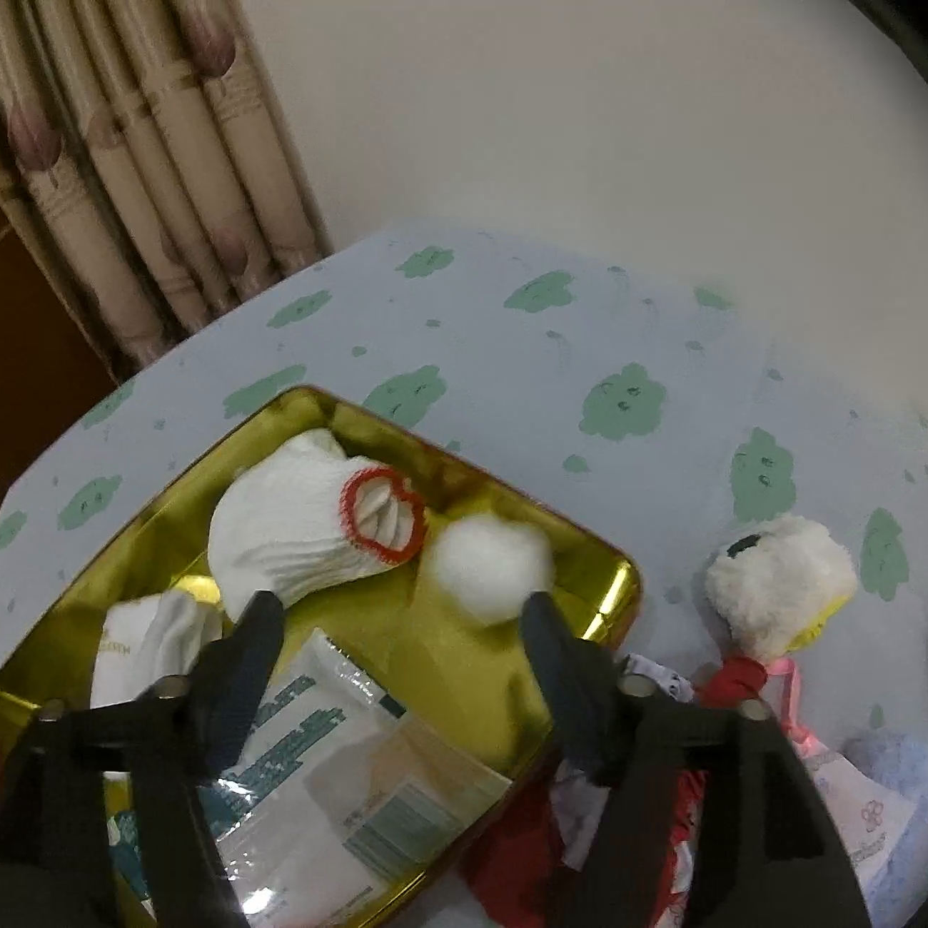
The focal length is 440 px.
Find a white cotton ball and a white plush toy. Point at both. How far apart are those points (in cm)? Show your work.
White cotton ball: at (489, 562), depth ≈ 13.9 cm
White plush toy: at (774, 584), depth ≈ 10.7 cm
Difference across the image ≈ 9.8 cm
Depth difference = 13.9 - 10.7 = 3.2 cm
Straight-line distance = √(difference across the image² + depth difference²) = √(9.8² + 3.2²) = 10.3 cm
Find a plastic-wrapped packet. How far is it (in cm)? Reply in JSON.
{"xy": [342, 794], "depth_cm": 11.3}
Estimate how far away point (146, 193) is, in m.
0.471
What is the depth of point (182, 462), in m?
0.262
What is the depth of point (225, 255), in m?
0.606
